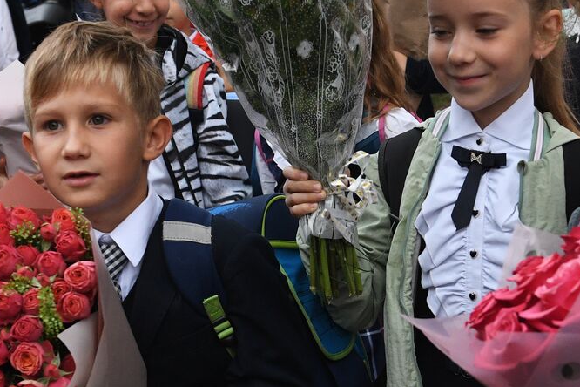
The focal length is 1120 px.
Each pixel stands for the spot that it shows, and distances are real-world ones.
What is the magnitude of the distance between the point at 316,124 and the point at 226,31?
0.96 ft

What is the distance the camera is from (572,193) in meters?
2.70

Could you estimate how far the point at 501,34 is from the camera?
274 centimetres

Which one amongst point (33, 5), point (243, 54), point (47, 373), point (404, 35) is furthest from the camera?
point (33, 5)

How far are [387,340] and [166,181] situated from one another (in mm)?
1167

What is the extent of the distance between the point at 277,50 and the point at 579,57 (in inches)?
115

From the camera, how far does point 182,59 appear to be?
3.81 metres

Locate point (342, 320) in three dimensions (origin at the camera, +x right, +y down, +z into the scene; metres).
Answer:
(0.13, 0.31, 2.77)

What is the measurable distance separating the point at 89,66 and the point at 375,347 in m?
1.16

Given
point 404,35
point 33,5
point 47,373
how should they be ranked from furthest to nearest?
point 33,5 > point 404,35 > point 47,373

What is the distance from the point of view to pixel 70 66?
2634 millimetres

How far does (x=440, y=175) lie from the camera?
2.80 meters

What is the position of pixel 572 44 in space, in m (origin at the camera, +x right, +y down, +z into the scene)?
(1.31, -0.69, 5.30)

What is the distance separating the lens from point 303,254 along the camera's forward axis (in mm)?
2757

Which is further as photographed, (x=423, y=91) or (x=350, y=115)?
(x=423, y=91)

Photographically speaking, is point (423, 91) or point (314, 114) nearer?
point (314, 114)

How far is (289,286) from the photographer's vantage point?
110 inches

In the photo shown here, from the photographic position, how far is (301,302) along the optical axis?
2.84m

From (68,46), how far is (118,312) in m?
0.74

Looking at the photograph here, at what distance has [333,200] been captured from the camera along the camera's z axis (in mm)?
2654

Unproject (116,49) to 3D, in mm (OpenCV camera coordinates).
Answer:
(-419, -347, 2702)

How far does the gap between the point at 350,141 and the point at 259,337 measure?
516 millimetres
